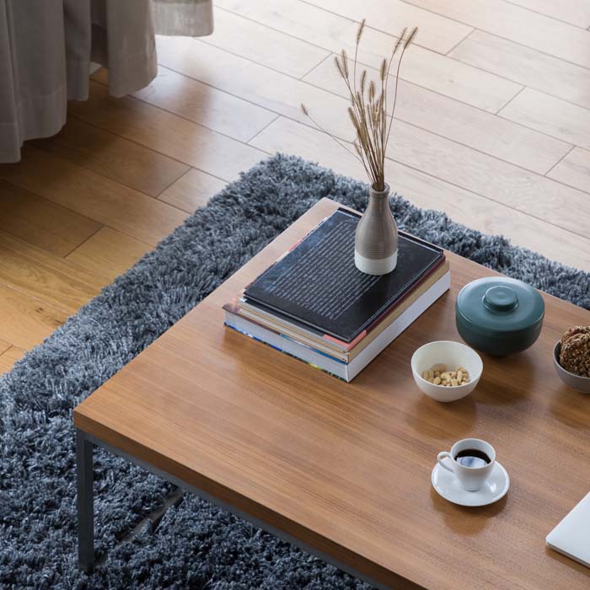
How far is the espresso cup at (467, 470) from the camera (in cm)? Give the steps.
Opposite edges: (440, 451), (480, 489)
Physical size ≈ 8.7 cm
Size in the image = sqrt((480 - 440)^2 + (489 - 451)^2) = 55 px
Focal length ≈ 2060 px
Depth = focal length * physical size / size in the image = 2060 * 8.7 / 55 = 325.9 cm
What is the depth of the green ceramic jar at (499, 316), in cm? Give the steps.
Opposite edges: (455, 316), (544, 316)
Physical size ≈ 15.2 cm
Size in the image = 544 - 455 = 89 px
Depth = focal length * physical size / size in the image = 2060 * 15.2 / 89 = 351.8 cm
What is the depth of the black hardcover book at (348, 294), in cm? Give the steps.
Opposite edges: (244, 296), (444, 256)
Physical size ≈ 35.5 cm
Size in the image = sqrt((444 - 244)^2 + (296 - 256)^2) = 204 px
Depth = focal length * physical size / size in the image = 2060 * 35.5 / 204 = 358.5 cm
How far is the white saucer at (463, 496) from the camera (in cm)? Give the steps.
Opposite edges: (431, 484), (510, 481)
Physical size ≈ 12.6 cm
Size in the image = sqrt((510 - 431)^2 + (484 - 481)^2) = 79 px
Depth = focal length * physical size / size in the image = 2060 * 12.6 / 79 = 328.6 cm
